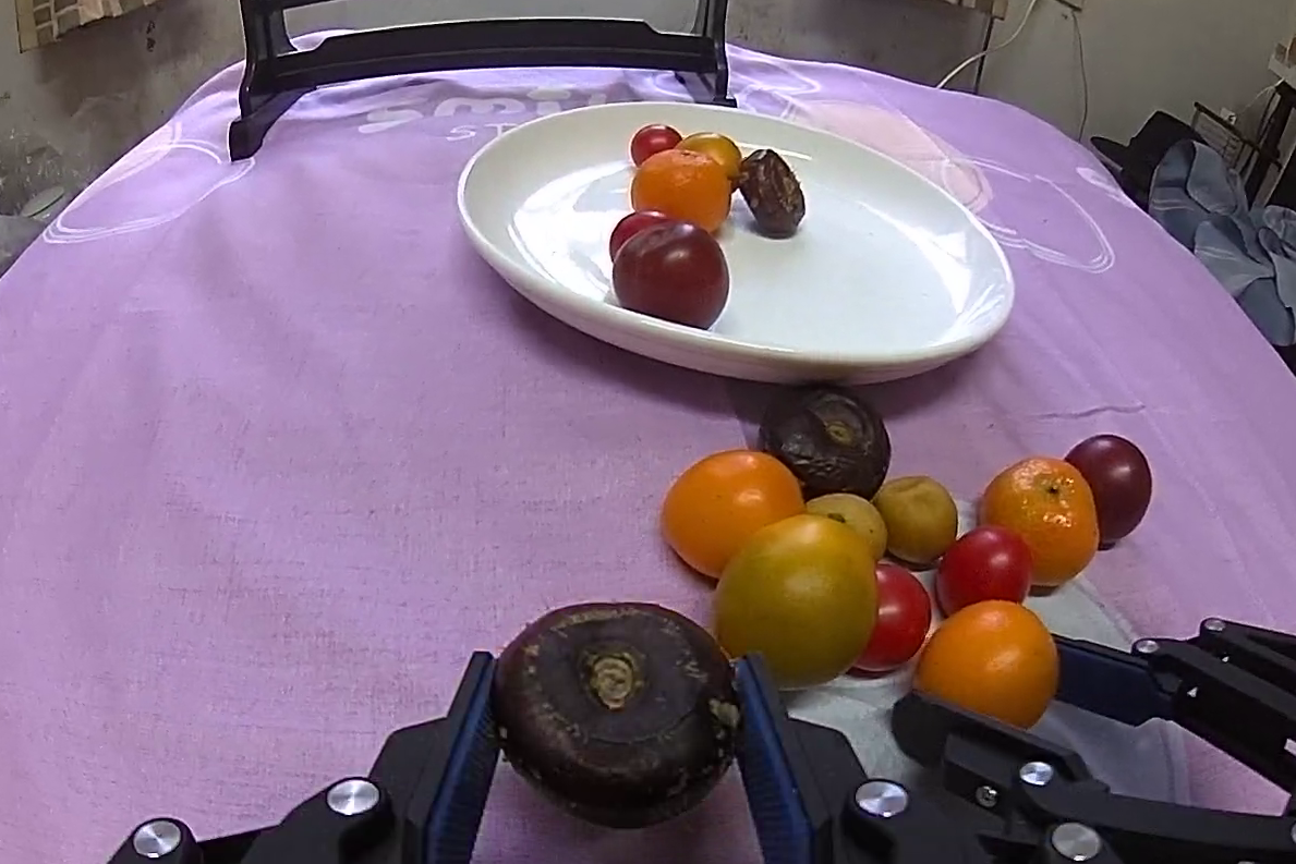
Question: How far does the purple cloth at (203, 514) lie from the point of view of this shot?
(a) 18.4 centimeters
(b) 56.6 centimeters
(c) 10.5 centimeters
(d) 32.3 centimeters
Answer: a

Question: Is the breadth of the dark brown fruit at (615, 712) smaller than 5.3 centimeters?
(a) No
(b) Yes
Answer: b

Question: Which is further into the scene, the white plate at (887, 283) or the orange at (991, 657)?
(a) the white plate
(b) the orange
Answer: a

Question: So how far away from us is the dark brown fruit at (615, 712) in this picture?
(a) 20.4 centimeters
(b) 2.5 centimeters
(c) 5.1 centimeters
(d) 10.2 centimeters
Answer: d

